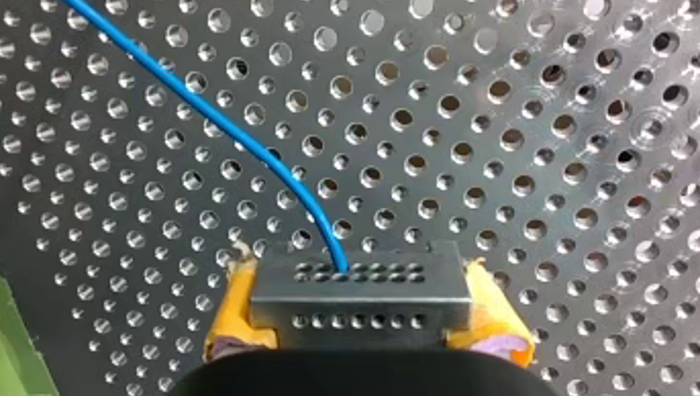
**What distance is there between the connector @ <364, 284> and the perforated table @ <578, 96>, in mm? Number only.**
159

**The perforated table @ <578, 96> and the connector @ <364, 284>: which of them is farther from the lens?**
perforated table

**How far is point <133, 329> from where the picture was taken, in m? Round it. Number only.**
0.32

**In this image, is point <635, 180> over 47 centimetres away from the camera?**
no

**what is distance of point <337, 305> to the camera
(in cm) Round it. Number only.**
11

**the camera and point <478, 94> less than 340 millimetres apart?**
yes

